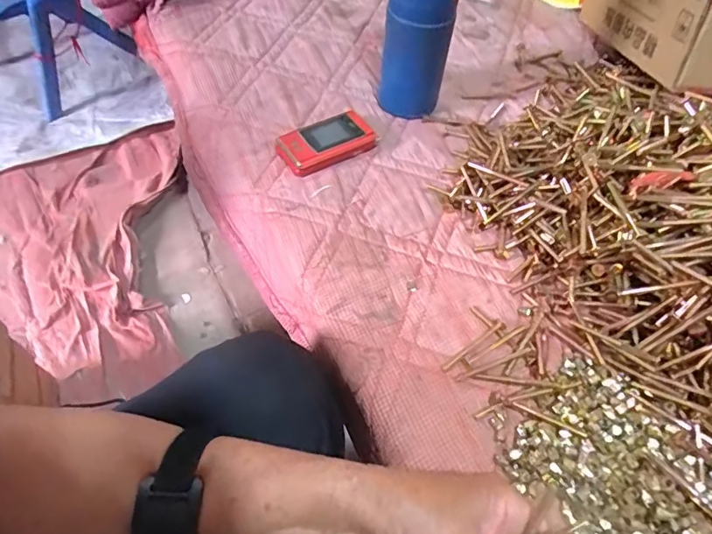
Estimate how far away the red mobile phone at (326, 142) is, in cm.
55.5
